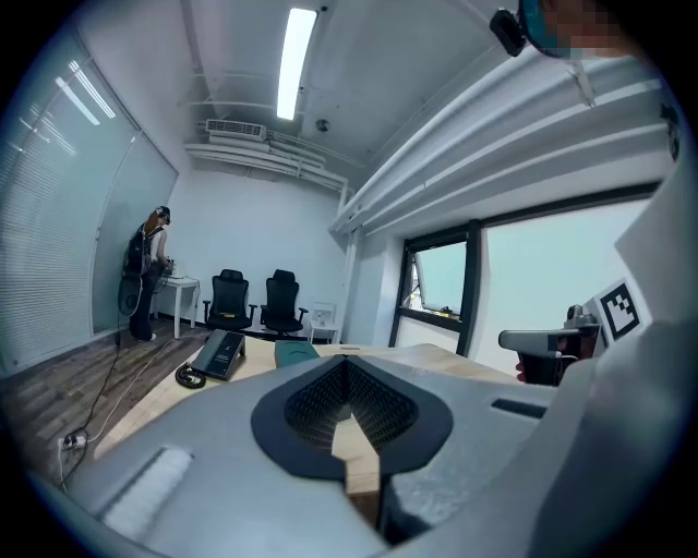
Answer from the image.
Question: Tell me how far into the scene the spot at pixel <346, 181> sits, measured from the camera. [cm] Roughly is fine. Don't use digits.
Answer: two hundred forty-seven centimetres

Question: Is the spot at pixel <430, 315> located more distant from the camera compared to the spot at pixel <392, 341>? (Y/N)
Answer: N

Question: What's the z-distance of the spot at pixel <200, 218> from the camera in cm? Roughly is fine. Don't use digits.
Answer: two hundred four centimetres

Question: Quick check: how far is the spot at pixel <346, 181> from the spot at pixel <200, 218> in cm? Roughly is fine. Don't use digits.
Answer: two hundred forty-six centimetres

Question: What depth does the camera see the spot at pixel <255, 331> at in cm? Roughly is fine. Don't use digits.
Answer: two hundred thirty-eight centimetres

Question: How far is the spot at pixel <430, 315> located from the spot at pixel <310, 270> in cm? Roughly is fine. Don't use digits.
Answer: one hundred ninety-six centimetres

